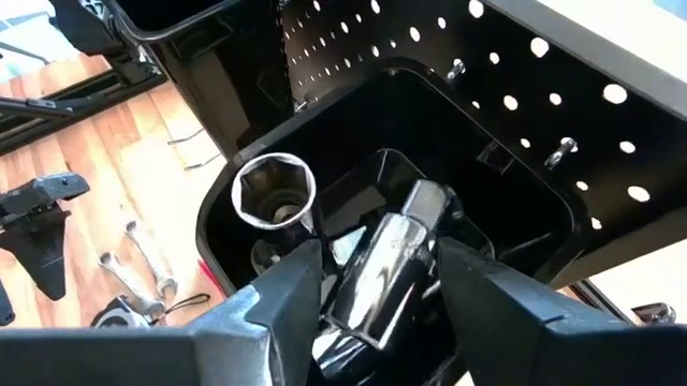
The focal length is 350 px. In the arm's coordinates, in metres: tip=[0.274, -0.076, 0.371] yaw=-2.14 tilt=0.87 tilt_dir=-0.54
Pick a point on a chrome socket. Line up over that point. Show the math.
Chrome socket: pixel (392, 257)
Where the gripper would land: (382, 262)
Offset right in the image ≈ 0.003 m
Offset up in the image ≈ 0.002 m
Image right, in the arm's axes = (cos(yaw), sin(yaw)) = (cos(-2.14), sin(-2.14)) = (-0.539, -0.842)
Image up, in the arm's axes = (-sin(yaw), cos(yaw)) = (0.842, -0.539)
Move = offset right × image right + offset up × image up = 0.003 × (-0.539, -0.842) + 0.002 × (0.842, -0.539) = (0.000, -0.004) m
Goal = tip + move = (0.274, -0.076) + (0.000, -0.004) = (0.274, -0.080) m
Distance to move = √(0.000² + (-0.004)²) = 0.004 m
Lined up already (within 0.02 m)? 0.004 < 0.02, so yes
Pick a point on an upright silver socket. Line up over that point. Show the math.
Upright silver socket: pixel (273, 193)
Where the gripper would land: (382, 262)
Offset right in the image ≈ -0.039 m
Offset up in the image ≈ 0.026 m
Image right, in the arm's axes = (cos(yaw), sin(yaw)) = (cos(-2.14), sin(-2.14)) = (-0.539, -0.842)
Image up, in the arm's axes = (-sin(yaw), cos(yaw)) = (0.842, -0.539)
Move = offset right × image right + offset up × image up = -0.039 × (-0.539, -0.842) + 0.026 × (0.842, -0.539) = (0.043, 0.019) m
Goal = tip + move = (0.274, -0.076) + (0.043, 0.019) = (0.317, -0.057) m
Distance to move = √(0.043² + 0.019²) = 0.047 m
Lined up already (within 0.02 m)? 0.047 ≥ 0.02, so no
